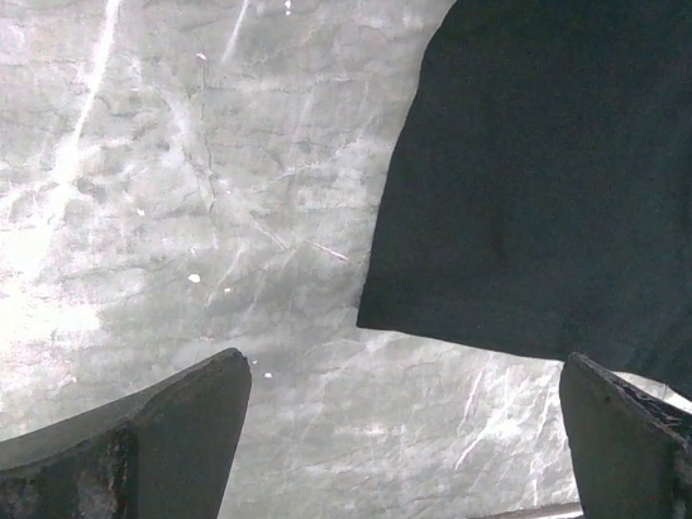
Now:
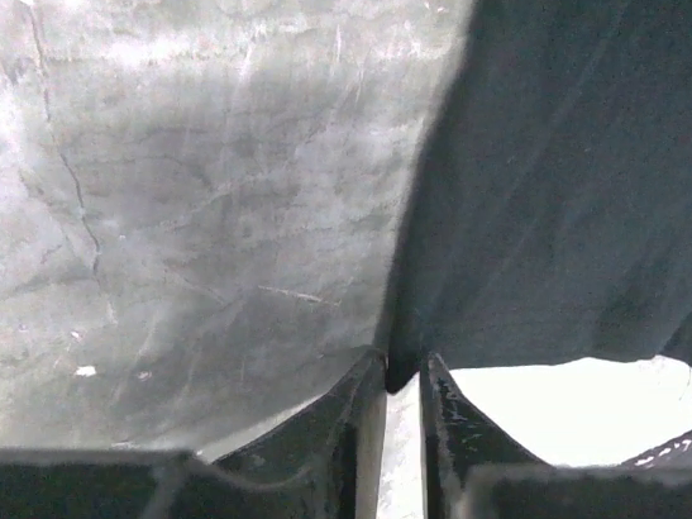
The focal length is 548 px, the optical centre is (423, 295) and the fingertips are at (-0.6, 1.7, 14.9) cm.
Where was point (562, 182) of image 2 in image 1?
[508, 194]
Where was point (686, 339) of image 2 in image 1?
[661, 360]
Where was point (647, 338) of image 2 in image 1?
[604, 344]
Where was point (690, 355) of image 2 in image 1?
[666, 375]
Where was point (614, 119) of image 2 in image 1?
[549, 151]
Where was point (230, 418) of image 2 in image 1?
[280, 338]
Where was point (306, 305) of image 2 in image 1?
[337, 261]
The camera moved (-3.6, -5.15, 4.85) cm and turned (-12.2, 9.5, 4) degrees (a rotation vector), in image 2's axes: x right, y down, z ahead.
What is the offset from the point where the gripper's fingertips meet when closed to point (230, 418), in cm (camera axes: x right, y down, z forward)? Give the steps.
Same point in image 1: (280, 338)
Lens distortion: small
Corrected for the turn = (280, 338) rotated by (12.2, -9.5, -4) degrees = (176, 234)
Parallax in y = 234 - 418 = -184 px
Pixels from centre = 234 - 295 = -61 px
Depth = (focal length · move down - pixels from centre · move ahead) / parallax = (548 · (-5.15) - (-61) · 4.85) / (-184) = (-2822.2 - (-295.85)) / (-184) = -2526.35 / (-184) = 13.7 cm
Right of the camera = (x - centre x) · depth / focal length = (230 - 423) · 13.7 / 548 = -4.8 cm
Down from the camera = (y - centre y) · depth / focal length = (418 - 295) · 13.7 / 548 = 3.1 cm
Offset = (right, down, depth) - fingertips = (-4.8, 3.1, 13.7) - (-0.6, 1.7, 14.9) = (-4.2, 1.4, -1.2) cm
Between the fingers? maybe
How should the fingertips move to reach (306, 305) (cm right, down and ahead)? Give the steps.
Same point in image 1: (337, 261)
Lens distortion: small
Corrected for the turn = (337, 261) rotated by (12.2, -9.5, -4) degrees = (228, 146)
Parallax in y = 146 - 305 = -159 px
Pixels from centre = 146 - 295 = -149 px
Depth = (focal length · move down - pixels from centre · move ahead) / parallax = (548 · (-5.15) - (-149) · 4.85) / (-159) = (-2822.2 - (-722.65)) / (-159) = -2099.55 / (-159) = 13.2 cm
Right of the camera = (x - centre x) · depth / focal length = (306 - 423) · 13.2 / 548 = -2.8 cm
Down from the camera = (y - centre y) · depth / focal length = (305 - 295) · 13.2 / 548 = 0.2 cm
Offset = (right, down, depth) - fingertips = (-2.8, 0.2, 13.2) - (-0.6, 1.7, 14.9) = (-2.2, -1.5, -1.7) cm
Between the fingers? no
